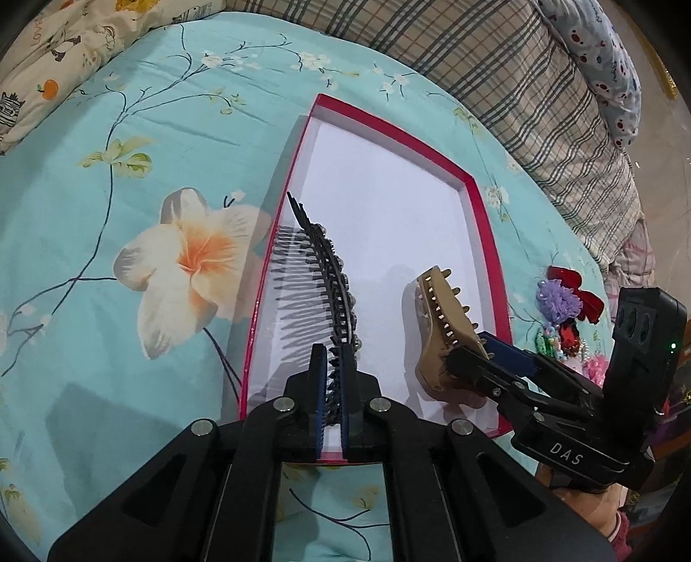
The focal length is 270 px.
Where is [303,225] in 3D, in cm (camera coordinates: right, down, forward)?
(-1.8, -3.6, 16.4)

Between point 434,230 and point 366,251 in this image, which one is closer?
point 366,251

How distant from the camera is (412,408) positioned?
0.524ft

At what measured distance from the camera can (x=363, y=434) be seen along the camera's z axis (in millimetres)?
70

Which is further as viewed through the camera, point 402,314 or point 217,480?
point 402,314

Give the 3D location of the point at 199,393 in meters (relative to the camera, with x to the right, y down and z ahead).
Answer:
(-0.064, 0.053, 0.109)

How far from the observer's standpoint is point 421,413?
0.161 m

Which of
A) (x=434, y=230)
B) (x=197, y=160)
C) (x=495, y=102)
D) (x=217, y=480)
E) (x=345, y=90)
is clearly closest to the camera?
(x=217, y=480)

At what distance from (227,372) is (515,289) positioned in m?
0.346

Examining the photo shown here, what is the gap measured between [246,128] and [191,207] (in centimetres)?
9.9

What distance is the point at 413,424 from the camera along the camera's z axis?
0.222ft

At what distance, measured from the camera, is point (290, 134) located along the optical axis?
211mm

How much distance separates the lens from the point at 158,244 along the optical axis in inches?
5.15

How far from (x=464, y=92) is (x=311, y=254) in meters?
0.432

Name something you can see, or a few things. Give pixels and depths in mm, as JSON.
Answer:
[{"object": "white floor", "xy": [388, 207], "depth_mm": 224}]

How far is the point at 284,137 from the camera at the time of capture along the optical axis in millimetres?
207

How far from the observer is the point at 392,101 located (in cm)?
28.8

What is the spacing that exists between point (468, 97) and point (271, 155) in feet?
1.296
